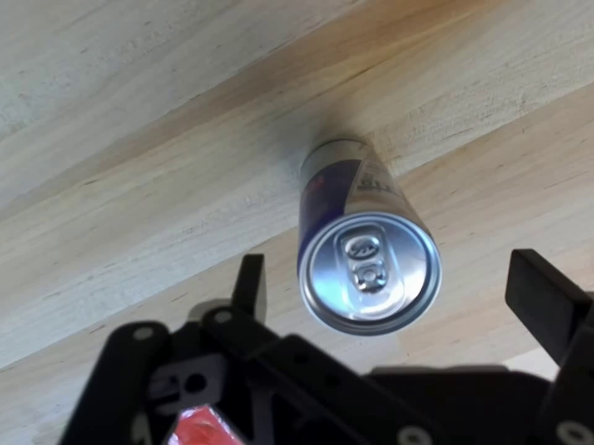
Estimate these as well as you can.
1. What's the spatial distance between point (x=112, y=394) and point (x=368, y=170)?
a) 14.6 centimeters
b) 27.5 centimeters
a)
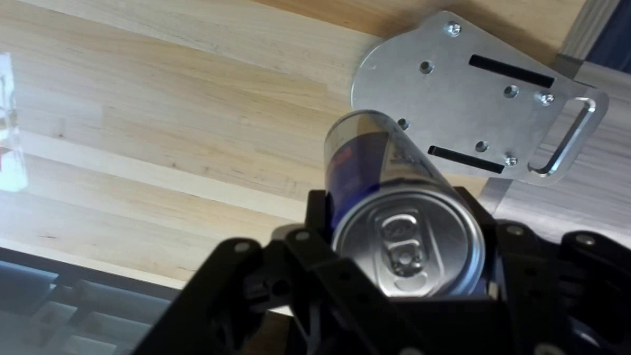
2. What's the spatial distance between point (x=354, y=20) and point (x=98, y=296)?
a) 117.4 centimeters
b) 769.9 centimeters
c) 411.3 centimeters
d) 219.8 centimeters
a)
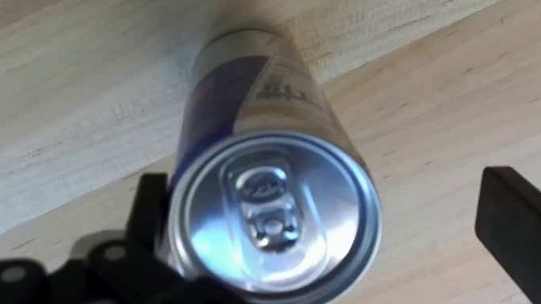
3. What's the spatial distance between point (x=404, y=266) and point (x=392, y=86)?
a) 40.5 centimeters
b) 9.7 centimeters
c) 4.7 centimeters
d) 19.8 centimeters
b)
